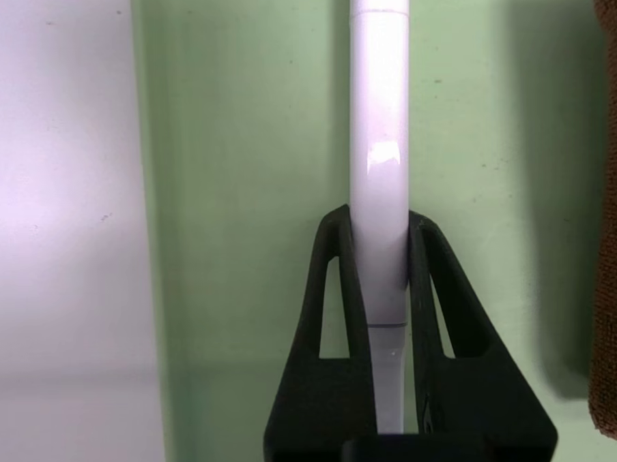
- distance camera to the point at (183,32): 128 mm
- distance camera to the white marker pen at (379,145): 138 mm
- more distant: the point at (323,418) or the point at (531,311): the point at (531,311)
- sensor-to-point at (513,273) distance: 121 mm
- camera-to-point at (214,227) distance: 130 mm
